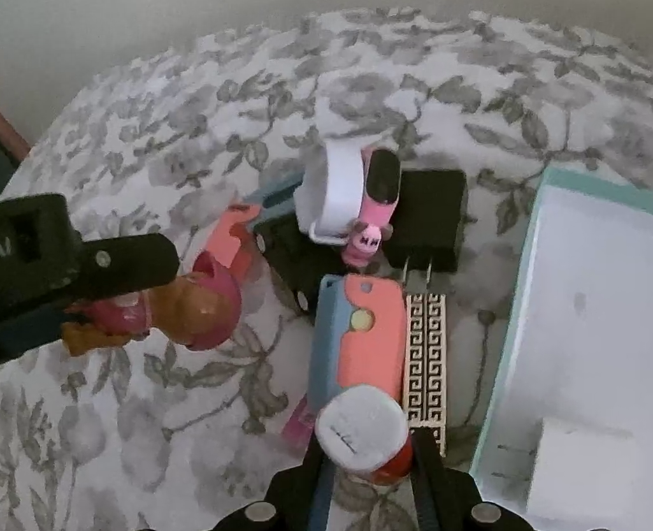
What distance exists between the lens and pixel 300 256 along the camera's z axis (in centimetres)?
20.6

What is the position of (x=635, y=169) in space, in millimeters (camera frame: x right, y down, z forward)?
(203, -77, 200)

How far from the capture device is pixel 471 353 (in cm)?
17.9

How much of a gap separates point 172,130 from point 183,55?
0.752 feet

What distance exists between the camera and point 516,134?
23.8 cm

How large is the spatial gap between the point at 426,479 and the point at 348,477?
0.320ft

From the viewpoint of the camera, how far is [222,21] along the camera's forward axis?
1.730 ft

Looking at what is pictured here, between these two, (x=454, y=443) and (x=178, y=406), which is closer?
(x=454, y=443)

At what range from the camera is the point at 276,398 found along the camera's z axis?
0.198 m

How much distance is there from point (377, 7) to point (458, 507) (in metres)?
0.502

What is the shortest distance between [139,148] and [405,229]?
34.0 centimetres

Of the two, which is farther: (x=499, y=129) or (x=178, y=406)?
(x=499, y=129)

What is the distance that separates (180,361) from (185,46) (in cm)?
53.7

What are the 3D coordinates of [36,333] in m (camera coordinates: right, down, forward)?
(-0.125, 0.022, 0.132)

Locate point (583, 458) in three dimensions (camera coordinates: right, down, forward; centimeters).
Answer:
(9.9, 7.1, 11.3)

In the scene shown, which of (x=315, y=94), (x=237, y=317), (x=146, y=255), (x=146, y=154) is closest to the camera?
(x=146, y=255)

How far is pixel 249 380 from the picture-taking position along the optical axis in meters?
0.208

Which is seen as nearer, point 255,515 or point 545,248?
point 255,515

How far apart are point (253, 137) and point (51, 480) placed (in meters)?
0.324

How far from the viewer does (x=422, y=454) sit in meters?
0.094

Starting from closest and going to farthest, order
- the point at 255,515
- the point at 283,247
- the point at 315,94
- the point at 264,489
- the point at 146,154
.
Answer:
1. the point at 255,515
2. the point at 264,489
3. the point at 283,247
4. the point at 315,94
5. the point at 146,154

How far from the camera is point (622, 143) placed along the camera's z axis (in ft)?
0.687

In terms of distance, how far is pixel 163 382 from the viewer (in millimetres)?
226
